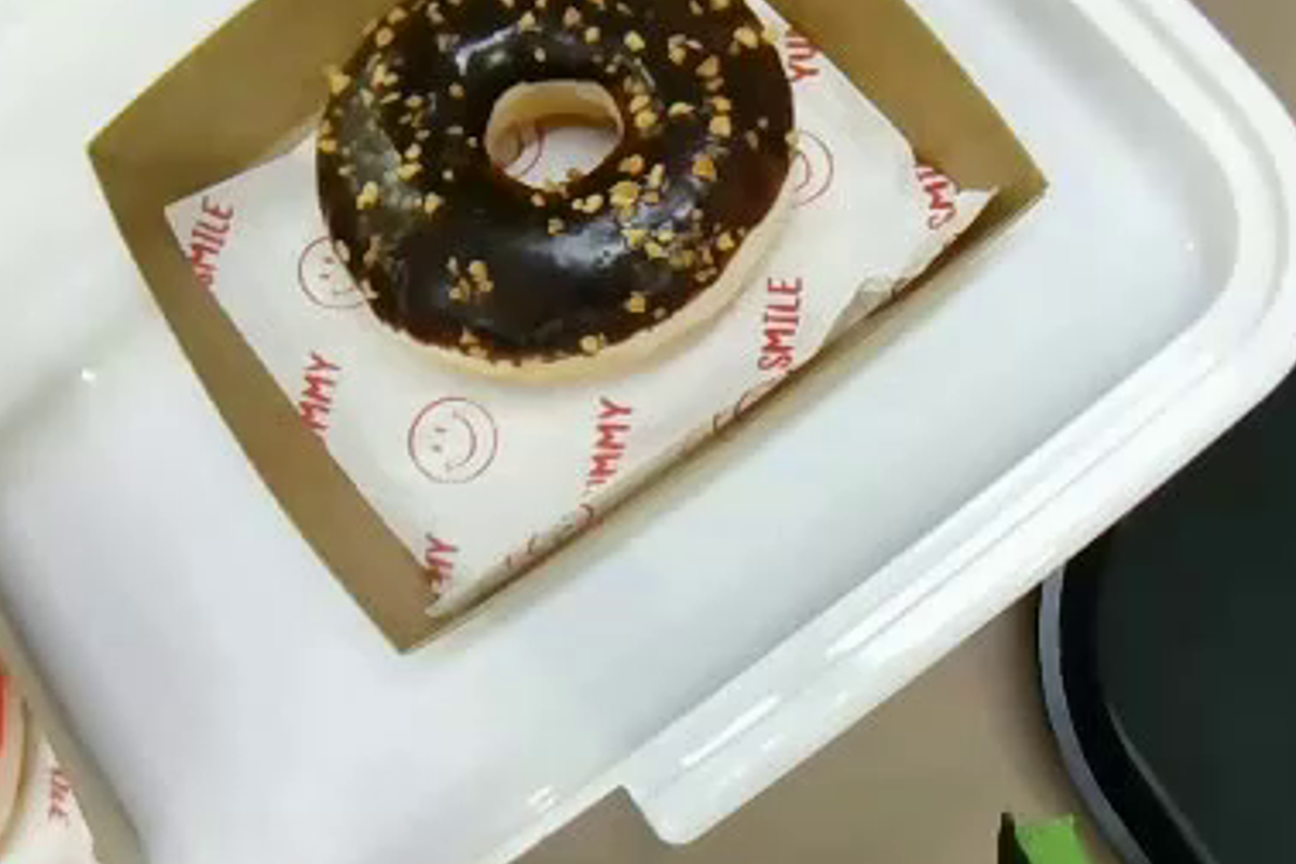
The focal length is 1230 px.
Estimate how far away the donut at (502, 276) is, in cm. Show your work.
Actual size ≈ 9.0 cm
Edges: (353, 279), (764, 32)
Size in pixels = √((764 - 353)² + (279 - 32)²) = 480 px
Distance from the camera = focal length · actual size / size in pixels = 1230 · 9.0 / 480 = 23.1 cm
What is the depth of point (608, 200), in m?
0.212
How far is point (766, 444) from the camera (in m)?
0.238
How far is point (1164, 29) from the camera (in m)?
0.215
